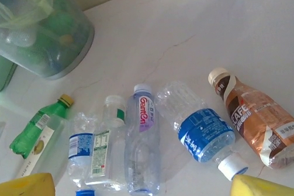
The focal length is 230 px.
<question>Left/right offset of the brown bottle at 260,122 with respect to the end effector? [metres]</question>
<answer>right by 0.14 m</answer>
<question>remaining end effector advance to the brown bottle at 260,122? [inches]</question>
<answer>6 in</answer>
